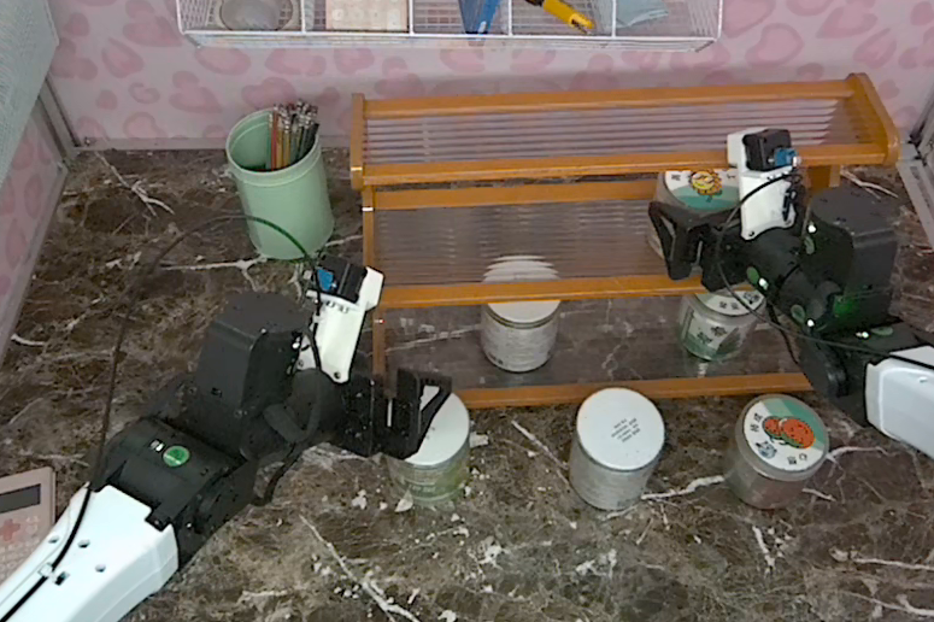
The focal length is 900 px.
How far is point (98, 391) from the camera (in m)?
0.999
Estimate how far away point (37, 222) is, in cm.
120.8
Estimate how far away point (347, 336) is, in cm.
69.4
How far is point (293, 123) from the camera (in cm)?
101.0
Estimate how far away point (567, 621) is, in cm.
83.7
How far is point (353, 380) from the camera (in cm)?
68.2
